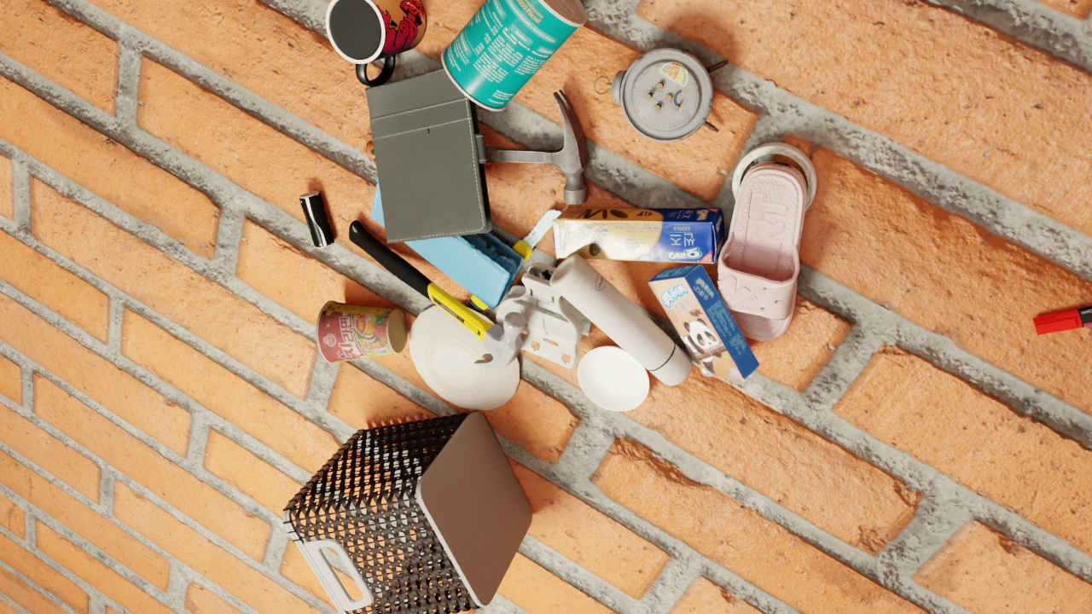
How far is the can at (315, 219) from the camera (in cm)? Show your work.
Edges: (309, 192), (326, 246)
Real span across the line of sight ≈ 8.5 cm
Apparent span = √((326 − 309)² + (246 − 192)²) = 57 px
Focal length ≈ 780 px
Distance from the camera = focal length × real span / apparent span = 780 × 8.5 / 57 = 116.3 cm
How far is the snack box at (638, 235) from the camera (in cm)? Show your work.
Edges: (553, 235), (724, 235)
Real span across the line of sight ≈ 21.2 cm
Apparent span = 724 − 553 = 171 px
Distance from the camera = focal length × real span / apparent span = 780 × 21.2 / 171 = 96.7 cm
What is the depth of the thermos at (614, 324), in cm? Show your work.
Edges: (558, 264), (687, 376)
Real span across the line of sight ≈ 22.0 cm
Apparent span = √((687 − 558)² + (376 − 264)²) = 171 px
Distance from the camera = focal length × real span / apparent span = 780 × 22.0 / 171 = 100.4 cm
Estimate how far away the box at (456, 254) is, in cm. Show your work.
Edges: (375, 186), (511, 285)
Real span across the line of sight ≈ 23.4 cm
Apparent span = √((511 − 375)² + (285 − 186)²) = 168 px
Distance from the camera = focal length × real span / apparent span = 780 × 23.4 / 168 = 108.6 cm
